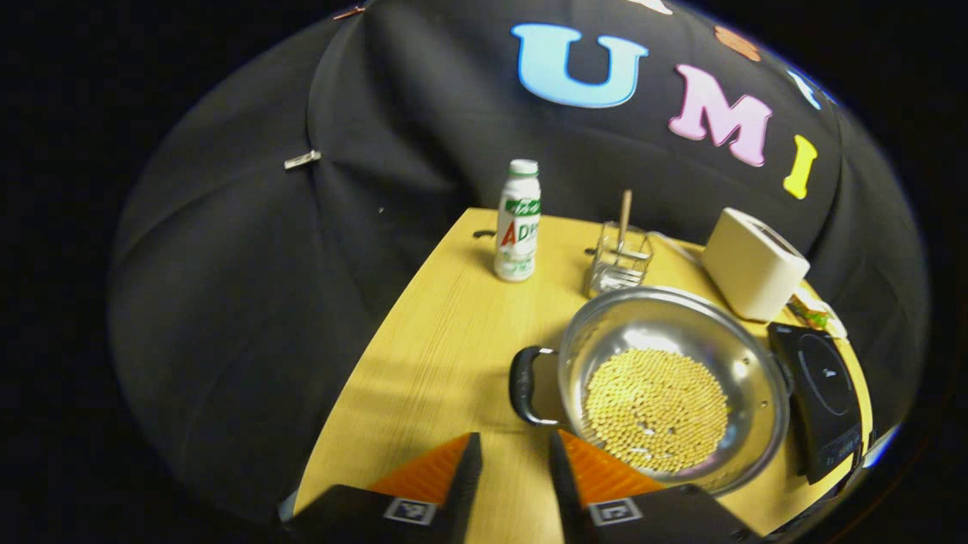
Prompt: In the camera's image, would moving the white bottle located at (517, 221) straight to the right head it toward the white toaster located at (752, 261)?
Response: Yes

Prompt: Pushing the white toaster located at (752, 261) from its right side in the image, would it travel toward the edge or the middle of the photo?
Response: The middle

